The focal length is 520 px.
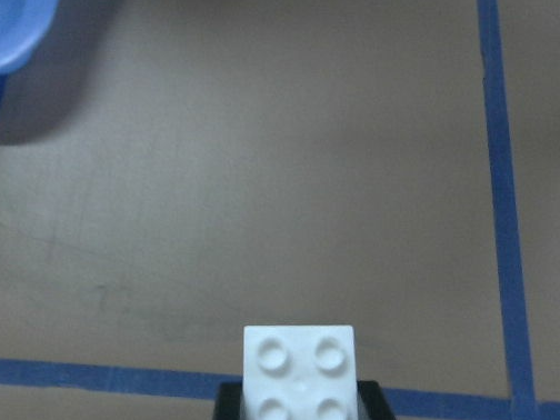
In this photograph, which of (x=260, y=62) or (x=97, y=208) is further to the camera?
(x=260, y=62)

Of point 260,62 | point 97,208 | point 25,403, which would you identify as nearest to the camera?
point 25,403

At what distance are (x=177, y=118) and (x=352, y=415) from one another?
15.7 centimetres

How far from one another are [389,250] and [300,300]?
0.143ft

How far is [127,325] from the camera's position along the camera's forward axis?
0.208 m

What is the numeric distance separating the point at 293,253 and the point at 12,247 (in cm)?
12.2

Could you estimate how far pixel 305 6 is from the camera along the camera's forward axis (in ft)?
0.872

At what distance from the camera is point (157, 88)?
24.7 centimetres

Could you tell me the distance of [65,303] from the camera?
211mm

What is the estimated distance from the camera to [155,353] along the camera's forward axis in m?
0.204

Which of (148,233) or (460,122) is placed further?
(460,122)

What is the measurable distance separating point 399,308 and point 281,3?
0.531 ft

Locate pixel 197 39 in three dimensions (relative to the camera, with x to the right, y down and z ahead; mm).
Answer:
(-41, -84, 258)

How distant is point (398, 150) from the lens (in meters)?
0.237

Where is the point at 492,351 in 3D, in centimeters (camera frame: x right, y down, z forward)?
(8.4, 5.6, 20.6)

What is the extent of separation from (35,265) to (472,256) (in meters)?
0.186

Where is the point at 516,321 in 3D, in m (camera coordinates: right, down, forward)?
(0.095, 0.045, 0.211)

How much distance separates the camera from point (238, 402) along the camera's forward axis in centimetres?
14.1

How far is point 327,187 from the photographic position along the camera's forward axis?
23.0 cm

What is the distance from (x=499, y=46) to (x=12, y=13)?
0.242m

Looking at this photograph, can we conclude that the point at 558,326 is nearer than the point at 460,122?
Yes

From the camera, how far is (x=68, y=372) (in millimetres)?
201

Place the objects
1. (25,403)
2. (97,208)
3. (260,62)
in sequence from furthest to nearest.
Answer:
(260,62) > (97,208) > (25,403)
